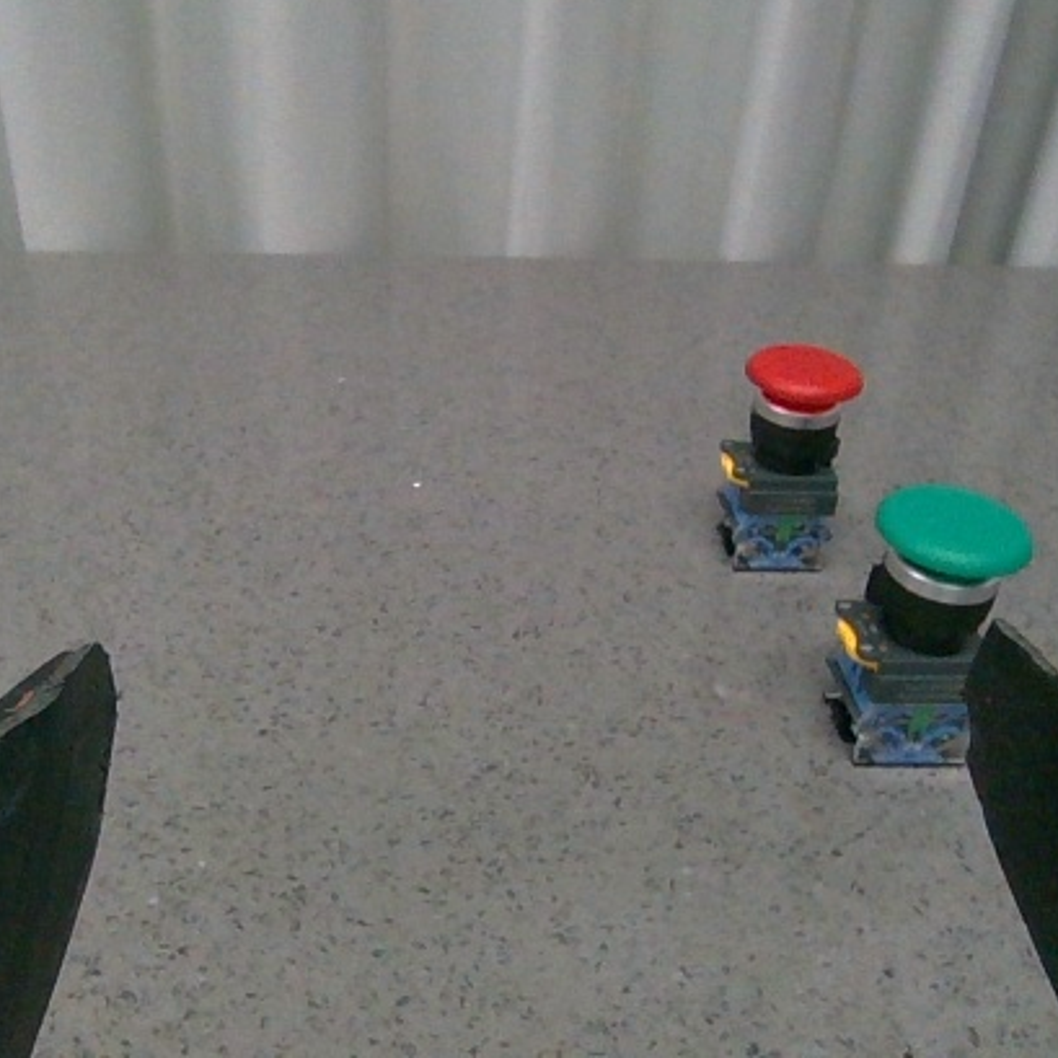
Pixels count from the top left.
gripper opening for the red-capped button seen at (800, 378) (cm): 4
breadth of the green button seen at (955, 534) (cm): 4
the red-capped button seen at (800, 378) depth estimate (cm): 34
